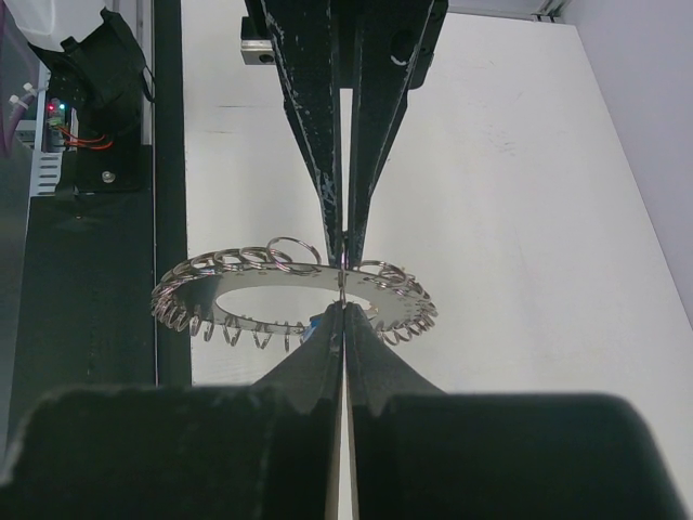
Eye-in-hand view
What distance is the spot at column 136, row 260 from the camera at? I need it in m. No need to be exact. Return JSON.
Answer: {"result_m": 0.47}
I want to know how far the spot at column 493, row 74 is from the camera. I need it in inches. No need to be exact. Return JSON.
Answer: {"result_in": 28}
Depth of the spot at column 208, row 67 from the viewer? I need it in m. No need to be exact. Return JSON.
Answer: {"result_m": 0.58}
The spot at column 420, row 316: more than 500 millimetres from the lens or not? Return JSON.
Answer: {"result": false}
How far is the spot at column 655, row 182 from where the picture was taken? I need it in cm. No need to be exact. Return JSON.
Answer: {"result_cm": 66}
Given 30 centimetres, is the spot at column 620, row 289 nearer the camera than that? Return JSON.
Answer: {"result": false}
